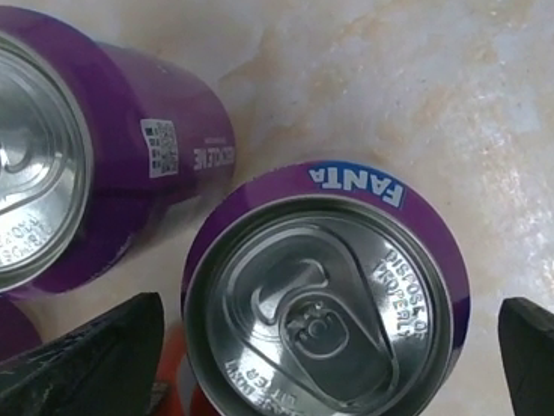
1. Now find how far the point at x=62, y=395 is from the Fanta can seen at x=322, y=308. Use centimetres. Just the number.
4.9
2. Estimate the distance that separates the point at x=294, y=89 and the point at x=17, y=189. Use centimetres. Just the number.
12.4
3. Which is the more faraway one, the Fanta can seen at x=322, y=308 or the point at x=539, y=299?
point at x=539, y=299
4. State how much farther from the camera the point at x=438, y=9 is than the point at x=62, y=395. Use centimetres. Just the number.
11.1
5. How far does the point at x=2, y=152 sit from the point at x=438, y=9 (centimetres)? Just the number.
15.8
